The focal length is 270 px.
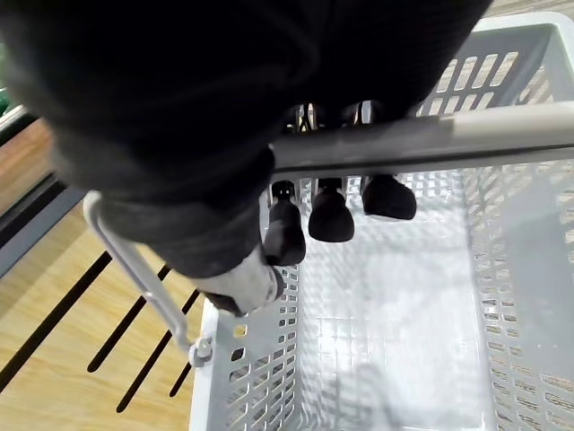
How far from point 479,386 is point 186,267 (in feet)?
1.123

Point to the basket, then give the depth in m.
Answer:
[404,342], 0.306 m

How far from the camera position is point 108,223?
2.48 inches

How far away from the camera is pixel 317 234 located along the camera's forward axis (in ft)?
0.413

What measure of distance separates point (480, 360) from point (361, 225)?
0.186 metres

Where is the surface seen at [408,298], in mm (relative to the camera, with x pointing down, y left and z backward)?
(84, -149, -315)

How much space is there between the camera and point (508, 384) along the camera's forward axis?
245 mm

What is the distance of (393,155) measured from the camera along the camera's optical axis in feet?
0.257

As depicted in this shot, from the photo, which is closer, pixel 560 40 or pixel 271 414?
pixel 560 40

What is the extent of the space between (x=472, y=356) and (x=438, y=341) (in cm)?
3.4

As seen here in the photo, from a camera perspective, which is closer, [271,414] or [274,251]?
[274,251]

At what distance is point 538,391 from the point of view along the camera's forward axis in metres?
0.204

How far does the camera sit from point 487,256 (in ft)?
0.901

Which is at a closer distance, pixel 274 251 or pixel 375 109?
pixel 375 109

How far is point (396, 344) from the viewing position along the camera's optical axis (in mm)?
308

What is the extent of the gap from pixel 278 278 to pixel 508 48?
0.236 meters

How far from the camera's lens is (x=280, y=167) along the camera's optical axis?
0.286 ft

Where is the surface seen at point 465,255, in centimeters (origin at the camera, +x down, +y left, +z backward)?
(3.3, -20.9, -30.7)
